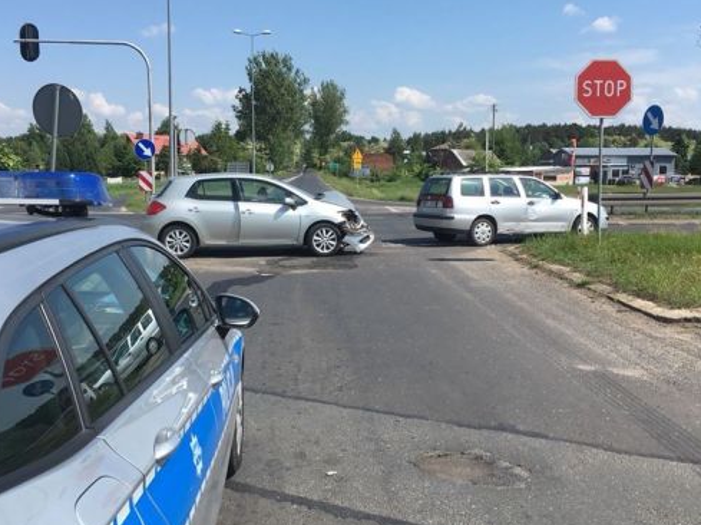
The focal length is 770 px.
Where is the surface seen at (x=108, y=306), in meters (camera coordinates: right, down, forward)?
(-0.77, 0.14, 2.42)

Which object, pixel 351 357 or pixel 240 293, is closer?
pixel 351 357

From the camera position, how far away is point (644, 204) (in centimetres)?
2599

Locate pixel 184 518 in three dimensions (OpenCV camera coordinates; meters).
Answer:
(-0.49, 0.76, 2.26)

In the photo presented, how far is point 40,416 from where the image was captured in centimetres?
172

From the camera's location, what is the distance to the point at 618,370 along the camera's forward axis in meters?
6.52

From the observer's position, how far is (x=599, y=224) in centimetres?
1408

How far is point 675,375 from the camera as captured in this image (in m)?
6.39

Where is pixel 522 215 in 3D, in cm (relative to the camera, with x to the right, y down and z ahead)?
(374, -101, 1707)

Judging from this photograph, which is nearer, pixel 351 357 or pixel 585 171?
pixel 351 357

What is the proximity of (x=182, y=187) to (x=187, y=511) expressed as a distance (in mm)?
12761

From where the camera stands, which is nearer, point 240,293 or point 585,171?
point 240,293

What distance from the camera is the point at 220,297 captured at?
13.3 feet

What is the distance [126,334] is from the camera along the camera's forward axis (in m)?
2.51

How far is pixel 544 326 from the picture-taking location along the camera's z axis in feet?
27.3

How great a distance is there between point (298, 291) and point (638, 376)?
5.23 meters

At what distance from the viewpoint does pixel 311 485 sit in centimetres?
412

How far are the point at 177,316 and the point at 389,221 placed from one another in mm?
22177

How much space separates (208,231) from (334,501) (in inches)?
431

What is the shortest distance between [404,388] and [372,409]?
1.90 ft

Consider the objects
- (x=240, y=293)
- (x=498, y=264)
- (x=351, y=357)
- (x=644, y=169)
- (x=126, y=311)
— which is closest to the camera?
(x=126, y=311)

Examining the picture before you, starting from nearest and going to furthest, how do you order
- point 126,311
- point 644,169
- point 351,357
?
point 126,311
point 351,357
point 644,169

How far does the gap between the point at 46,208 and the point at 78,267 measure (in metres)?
1.50
